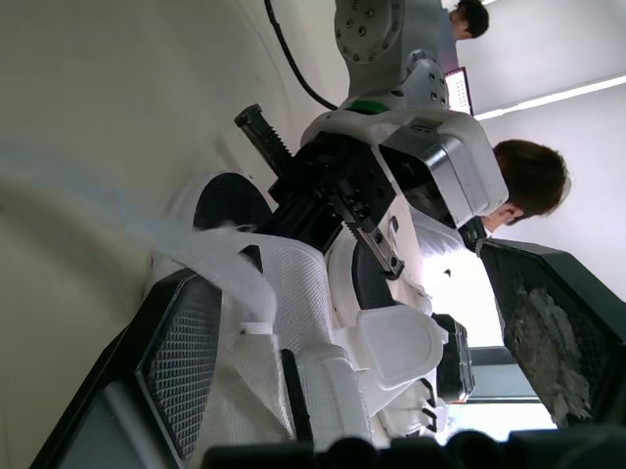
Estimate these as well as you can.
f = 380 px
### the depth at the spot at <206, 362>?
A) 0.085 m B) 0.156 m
A

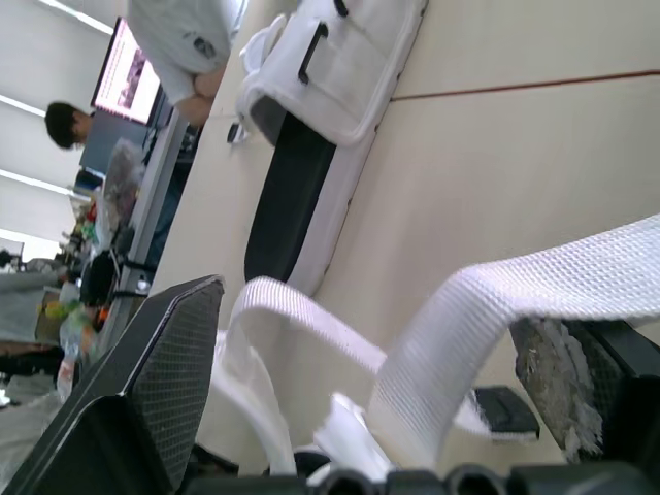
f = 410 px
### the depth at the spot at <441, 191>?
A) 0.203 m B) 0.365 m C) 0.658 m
A

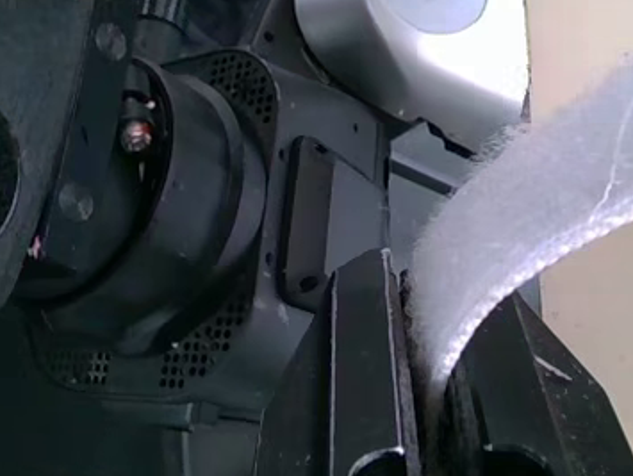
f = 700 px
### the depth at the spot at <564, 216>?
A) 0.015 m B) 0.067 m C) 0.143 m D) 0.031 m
B

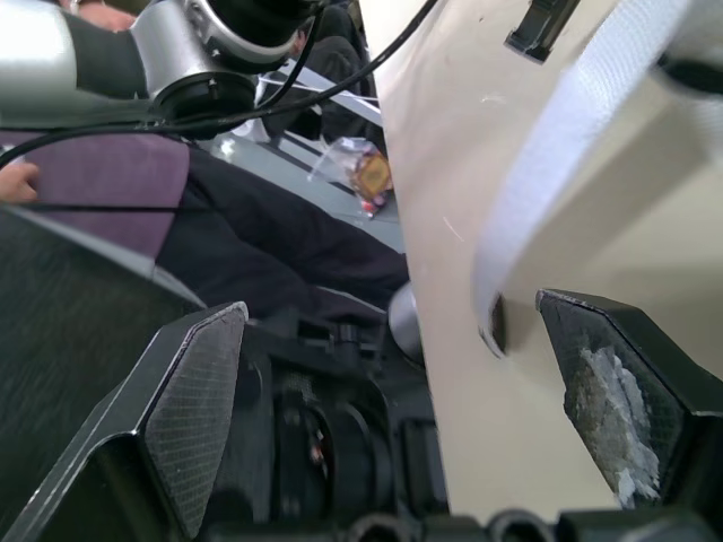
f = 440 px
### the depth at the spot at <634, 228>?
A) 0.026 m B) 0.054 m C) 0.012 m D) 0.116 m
D

